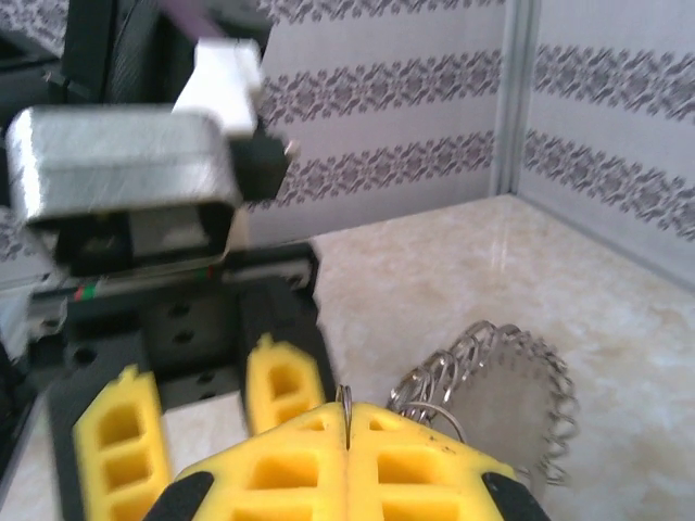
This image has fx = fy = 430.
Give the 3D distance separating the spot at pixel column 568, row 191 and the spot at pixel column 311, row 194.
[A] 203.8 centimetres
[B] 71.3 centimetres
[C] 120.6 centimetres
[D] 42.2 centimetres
D
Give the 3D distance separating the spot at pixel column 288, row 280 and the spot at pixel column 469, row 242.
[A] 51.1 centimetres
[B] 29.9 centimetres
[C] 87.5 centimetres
A
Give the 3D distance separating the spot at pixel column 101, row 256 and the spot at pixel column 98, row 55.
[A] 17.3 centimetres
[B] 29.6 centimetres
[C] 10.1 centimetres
C
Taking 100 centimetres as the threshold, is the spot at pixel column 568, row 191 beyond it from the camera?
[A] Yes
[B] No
B
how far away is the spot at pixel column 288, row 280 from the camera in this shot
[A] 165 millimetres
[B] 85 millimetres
A
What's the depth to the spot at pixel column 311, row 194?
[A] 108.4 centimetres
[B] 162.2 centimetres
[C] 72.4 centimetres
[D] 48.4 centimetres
C
